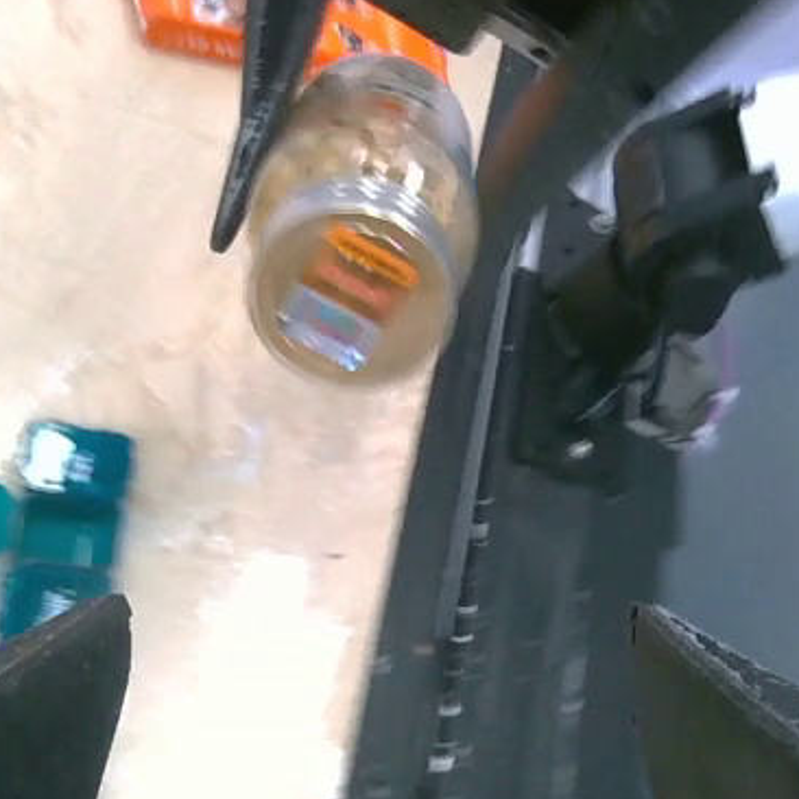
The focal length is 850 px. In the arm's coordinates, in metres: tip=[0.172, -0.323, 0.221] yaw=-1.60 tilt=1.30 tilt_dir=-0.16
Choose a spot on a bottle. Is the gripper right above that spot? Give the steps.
Bottle: at (361, 215)
Where the gripper would land: (150, 755)
Gap right in the image ≈ -0.014 m, ignoring height (the point only appears right of the landing spot because of the viewpoint)
Gap up in the image ≈ 0.067 m
Image right, in the arm's axes = (cos(yaw), sin(yaw)) = (cos(-1.60), sin(-1.60)) = (-0.029, -1.000)
Image up, in the arm's axes = (-sin(yaw), cos(yaw)) = (1.000, -0.029)
Move = gap right * image right + gap up * image up = -0.014 * (-0.029, -1.000) + 0.067 * (1.000, -0.029) = (0.067, 0.012) m
New position = tip + move = (0.172, -0.323) + (0.067, 0.012) = (0.239, -0.311) m
Distance to move = sqrt(0.067^2 + 0.012^2) = 0.068 m
Lined up (within 0.02 m)? 0.068 >= 0.02, so no
